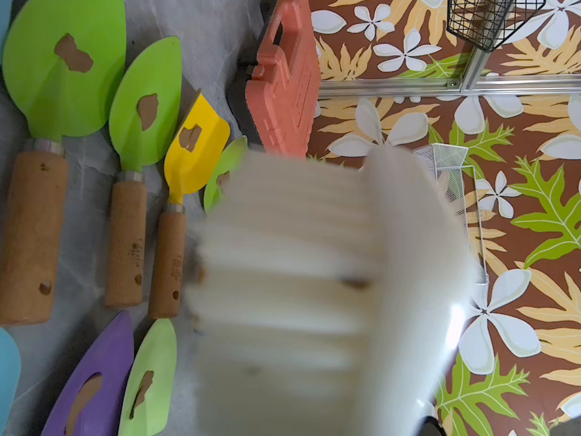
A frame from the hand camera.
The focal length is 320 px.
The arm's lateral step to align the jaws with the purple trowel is 15.8 cm left.
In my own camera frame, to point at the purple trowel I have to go down.
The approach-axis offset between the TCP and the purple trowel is 6.3 cm.
